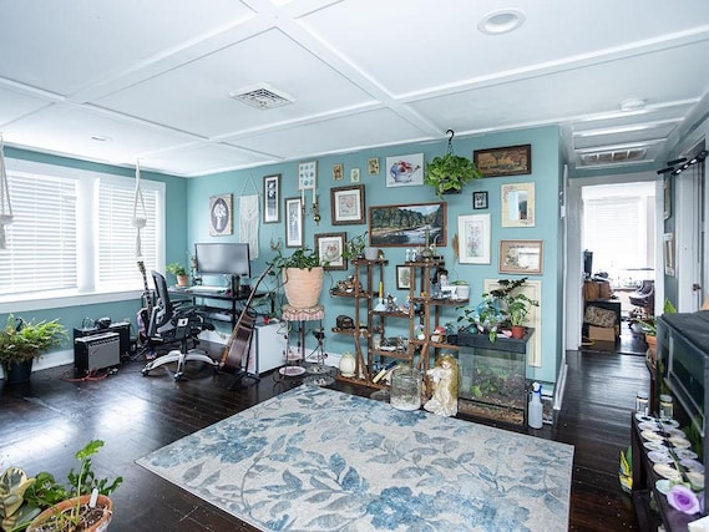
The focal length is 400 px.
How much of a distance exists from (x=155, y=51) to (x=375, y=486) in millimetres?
2585

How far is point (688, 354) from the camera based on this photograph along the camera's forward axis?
152 cm

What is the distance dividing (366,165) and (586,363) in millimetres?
3363

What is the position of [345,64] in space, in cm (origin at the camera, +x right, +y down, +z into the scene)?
(-5, -111, 219)

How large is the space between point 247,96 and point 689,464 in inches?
113

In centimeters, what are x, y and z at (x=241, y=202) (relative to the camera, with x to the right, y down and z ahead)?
(-148, -83, 517)

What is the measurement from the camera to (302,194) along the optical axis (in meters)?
4.57

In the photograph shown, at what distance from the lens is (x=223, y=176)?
5319mm

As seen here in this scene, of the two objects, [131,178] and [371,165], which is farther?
[131,178]

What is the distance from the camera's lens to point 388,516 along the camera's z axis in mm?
1951

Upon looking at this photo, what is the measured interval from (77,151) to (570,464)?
517 cm

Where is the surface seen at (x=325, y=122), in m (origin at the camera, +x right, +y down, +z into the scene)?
(-0.23, -1.15, 3.21)

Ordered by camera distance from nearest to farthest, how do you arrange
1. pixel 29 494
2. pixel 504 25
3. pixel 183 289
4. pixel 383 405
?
pixel 29 494 < pixel 504 25 < pixel 383 405 < pixel 183 289

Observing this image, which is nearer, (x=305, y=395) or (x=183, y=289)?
(x=305, y=395)

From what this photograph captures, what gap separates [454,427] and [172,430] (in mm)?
2040

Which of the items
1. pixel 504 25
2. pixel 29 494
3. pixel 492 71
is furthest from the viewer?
pixel 492 71

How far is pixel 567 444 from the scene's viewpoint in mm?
2707

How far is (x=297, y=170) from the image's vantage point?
15.2 ft

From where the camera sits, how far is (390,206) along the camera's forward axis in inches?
159

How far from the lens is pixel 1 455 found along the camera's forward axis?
97.9 inches

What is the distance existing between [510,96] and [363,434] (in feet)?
8.21

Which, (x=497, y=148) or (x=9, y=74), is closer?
(x=9, y=74)

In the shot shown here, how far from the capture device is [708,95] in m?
2.62
